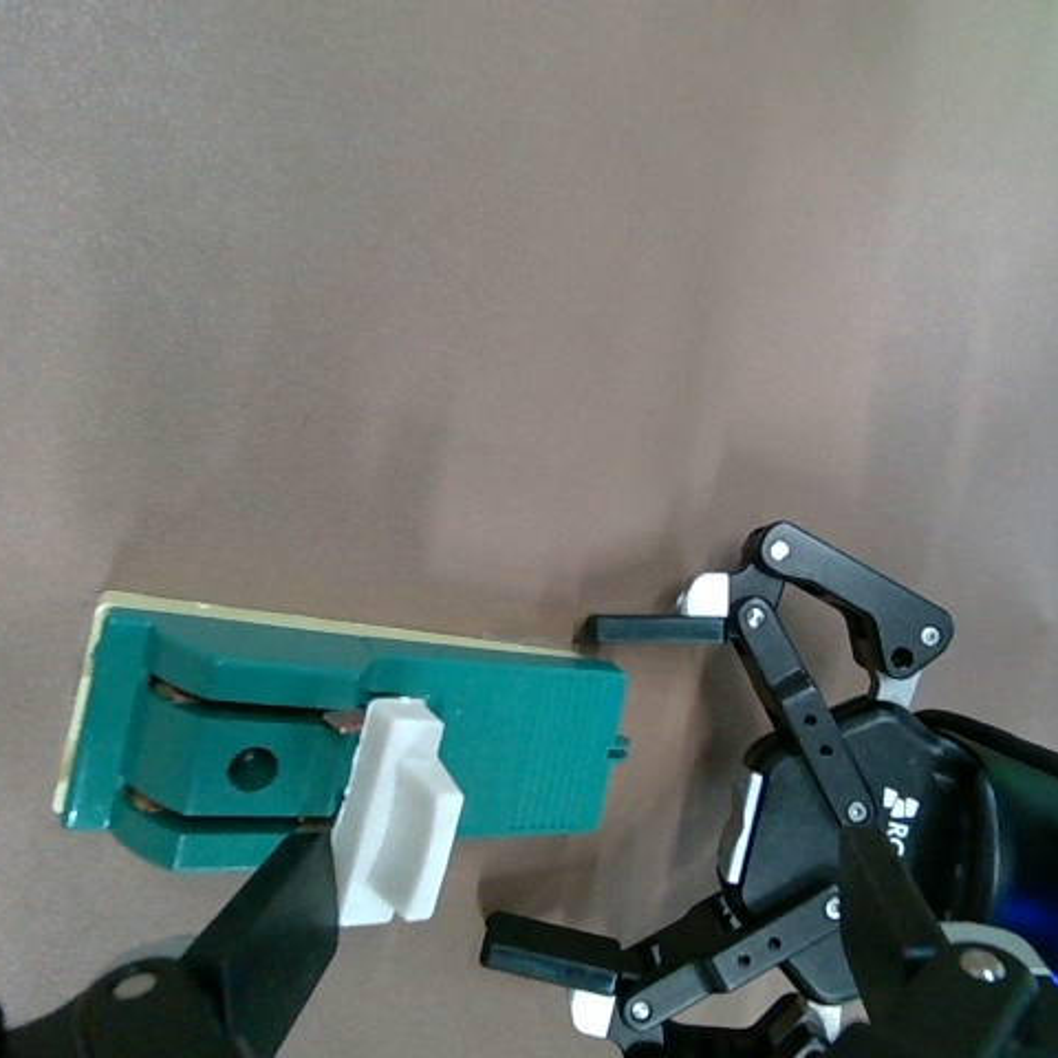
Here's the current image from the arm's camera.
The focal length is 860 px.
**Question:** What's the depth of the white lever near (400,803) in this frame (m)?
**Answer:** Roughly 0.152 metres.

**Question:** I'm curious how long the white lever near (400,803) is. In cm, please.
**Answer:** It measures roughly 3.9 centimetres.

